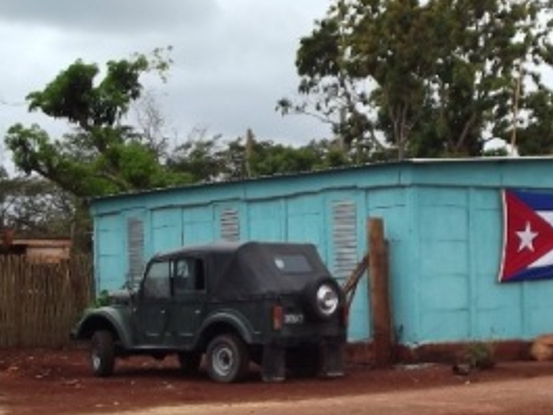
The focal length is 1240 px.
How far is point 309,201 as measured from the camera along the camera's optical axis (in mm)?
18918

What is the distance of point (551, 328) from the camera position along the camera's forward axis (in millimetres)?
18309

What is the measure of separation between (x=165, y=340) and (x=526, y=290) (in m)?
5.49

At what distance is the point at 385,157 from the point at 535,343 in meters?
17.5

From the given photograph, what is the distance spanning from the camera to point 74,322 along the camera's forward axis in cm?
2246

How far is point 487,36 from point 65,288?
15025 millimetres

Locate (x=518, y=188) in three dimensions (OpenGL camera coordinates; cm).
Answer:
(356, 28, -1802)

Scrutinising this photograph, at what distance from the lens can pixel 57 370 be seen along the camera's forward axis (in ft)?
59.6

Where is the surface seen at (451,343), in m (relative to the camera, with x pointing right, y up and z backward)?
(2.45, -1.91, -17.24)

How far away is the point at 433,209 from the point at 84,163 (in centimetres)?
1477

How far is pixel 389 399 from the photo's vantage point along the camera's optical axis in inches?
498

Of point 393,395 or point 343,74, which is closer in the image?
point 393,395

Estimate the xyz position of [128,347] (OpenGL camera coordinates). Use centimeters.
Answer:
(-191, -182, -1641)

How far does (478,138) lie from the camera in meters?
33.1

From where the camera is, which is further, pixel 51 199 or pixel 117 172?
pixel 51 199

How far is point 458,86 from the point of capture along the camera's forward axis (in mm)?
31965

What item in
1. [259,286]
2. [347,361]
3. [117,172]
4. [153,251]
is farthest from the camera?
[117,172]

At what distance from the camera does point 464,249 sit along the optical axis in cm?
1755

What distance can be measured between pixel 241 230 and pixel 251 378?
16.2 ft

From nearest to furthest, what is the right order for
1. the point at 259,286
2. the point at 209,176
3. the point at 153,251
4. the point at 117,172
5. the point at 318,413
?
the point at 318,413
the point at 259,286
the point at 153,251
the point at 117,172
the point at 209,176

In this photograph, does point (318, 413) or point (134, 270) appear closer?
point (318, 413)

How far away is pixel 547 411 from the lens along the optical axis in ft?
34.9

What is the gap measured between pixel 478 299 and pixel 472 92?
1529 cm
